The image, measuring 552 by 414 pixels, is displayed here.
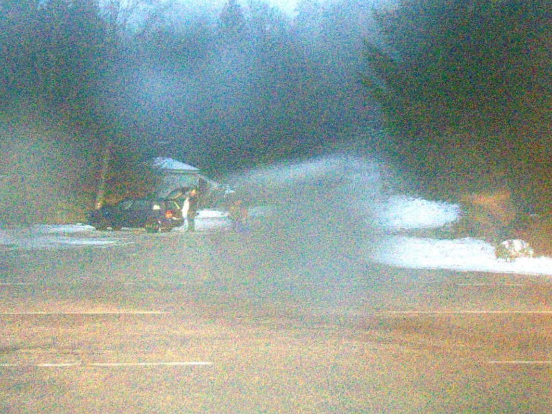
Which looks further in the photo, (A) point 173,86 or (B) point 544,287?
(A) point 173,86

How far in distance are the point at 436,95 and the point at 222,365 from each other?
3168 centimetres

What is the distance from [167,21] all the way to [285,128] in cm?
2885

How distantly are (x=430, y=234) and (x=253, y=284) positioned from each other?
2198cm

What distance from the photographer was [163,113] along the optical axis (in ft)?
135

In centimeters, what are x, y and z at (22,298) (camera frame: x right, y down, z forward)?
(-358, 124, 1168)

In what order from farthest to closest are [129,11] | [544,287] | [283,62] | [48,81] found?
[283,62] → [129,11] → [48,81] → [544,287]

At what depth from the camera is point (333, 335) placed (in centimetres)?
930

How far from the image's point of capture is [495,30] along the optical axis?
34002 millimetres

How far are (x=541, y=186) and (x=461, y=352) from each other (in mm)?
29642

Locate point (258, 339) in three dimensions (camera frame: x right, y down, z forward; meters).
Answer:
(-0.19, 1.36, 9.05)

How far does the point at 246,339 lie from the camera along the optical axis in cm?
896

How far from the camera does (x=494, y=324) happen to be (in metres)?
10.4

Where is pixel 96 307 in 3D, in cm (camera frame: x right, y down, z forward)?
(-238, 127, 1104)

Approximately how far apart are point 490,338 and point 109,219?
95.0 ft

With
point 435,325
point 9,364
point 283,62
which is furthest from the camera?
point 283,62

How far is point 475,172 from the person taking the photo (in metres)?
36.1

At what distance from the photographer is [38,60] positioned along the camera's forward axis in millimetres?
33602

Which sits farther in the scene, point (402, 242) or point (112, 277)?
point (402, 242)

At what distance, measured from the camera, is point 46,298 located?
12111 mm

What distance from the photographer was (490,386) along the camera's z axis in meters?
6.86

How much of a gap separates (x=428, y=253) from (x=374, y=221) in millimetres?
21449

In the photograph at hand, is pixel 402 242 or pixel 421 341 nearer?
pixel 421 341
